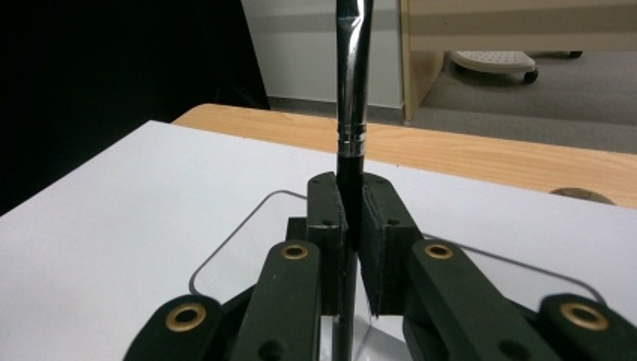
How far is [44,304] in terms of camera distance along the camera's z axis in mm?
264

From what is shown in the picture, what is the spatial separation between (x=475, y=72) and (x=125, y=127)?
1.655m

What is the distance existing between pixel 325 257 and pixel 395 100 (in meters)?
1.430

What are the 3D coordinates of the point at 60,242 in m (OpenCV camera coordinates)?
(-0.254, 0.061, 0.320)

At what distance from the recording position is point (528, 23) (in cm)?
102.9

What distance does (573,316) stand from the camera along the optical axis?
0.055 m

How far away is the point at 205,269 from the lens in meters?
0.260

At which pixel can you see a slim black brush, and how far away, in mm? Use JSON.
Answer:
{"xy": [350, 113], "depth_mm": 87}

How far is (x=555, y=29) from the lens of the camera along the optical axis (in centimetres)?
100.7

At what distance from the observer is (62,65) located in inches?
40.03

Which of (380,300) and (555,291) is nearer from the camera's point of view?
(380,300)

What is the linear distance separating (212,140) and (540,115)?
54.76 inches

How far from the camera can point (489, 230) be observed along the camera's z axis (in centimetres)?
23.6

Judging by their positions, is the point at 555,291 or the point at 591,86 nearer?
the point at 555,291

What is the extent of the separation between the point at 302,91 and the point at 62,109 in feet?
3.136

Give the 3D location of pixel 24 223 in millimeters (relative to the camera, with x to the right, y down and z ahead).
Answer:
(-324, 46, 358)

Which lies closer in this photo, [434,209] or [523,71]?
[434,209]

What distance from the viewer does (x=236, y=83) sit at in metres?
1.451
